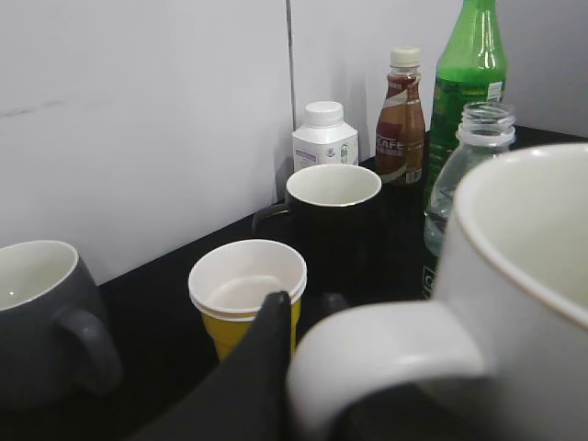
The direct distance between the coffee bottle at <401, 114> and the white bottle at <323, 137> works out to 109 mm.
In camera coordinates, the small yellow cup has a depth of 275 mm.
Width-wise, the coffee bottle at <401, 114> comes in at 46 mm.
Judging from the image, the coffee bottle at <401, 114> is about 138 mm long.
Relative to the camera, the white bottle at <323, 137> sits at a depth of 414 mm.
